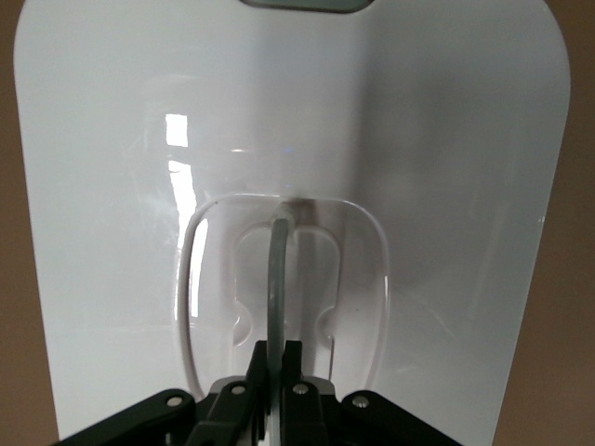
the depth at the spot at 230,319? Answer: 190 millimetres
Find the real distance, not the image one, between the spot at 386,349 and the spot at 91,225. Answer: 165 millimetres
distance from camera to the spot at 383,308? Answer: 186 millimetres
